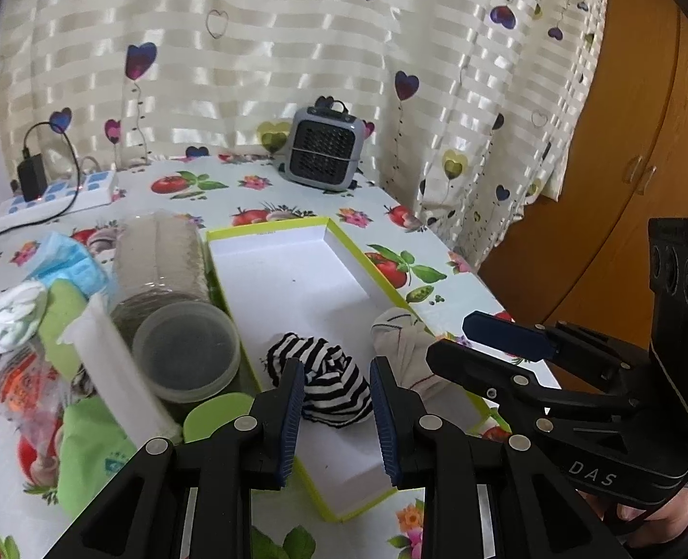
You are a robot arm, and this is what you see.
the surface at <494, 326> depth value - 6.3 in
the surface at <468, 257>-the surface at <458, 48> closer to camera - the surface at <458, 48>
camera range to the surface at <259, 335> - 9.7 in
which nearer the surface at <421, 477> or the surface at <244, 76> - the surface at <421, 477>
